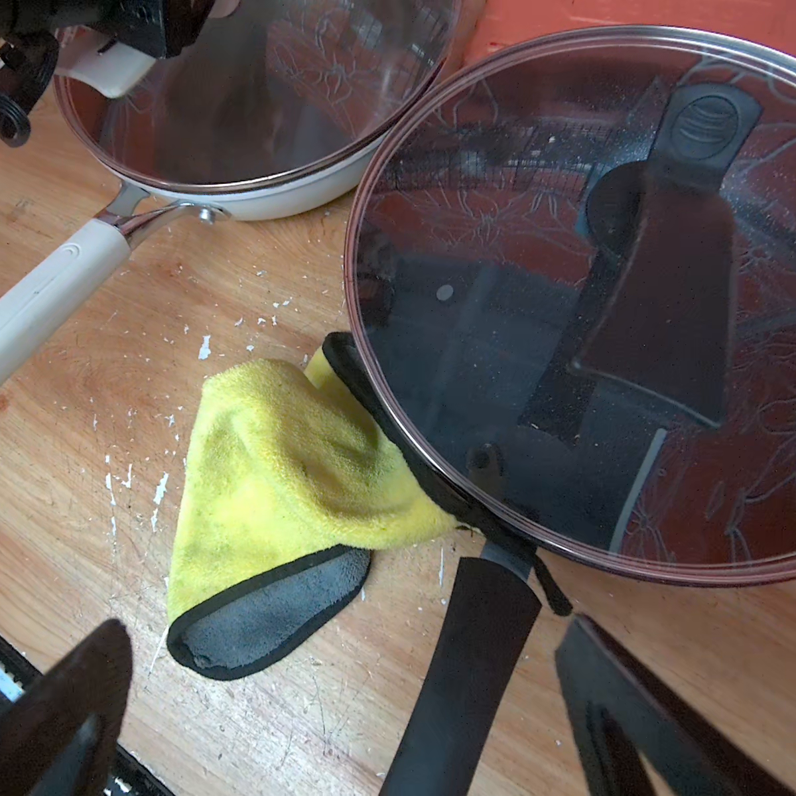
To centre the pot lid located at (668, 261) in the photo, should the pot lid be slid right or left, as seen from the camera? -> left
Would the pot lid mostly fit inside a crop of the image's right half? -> yes
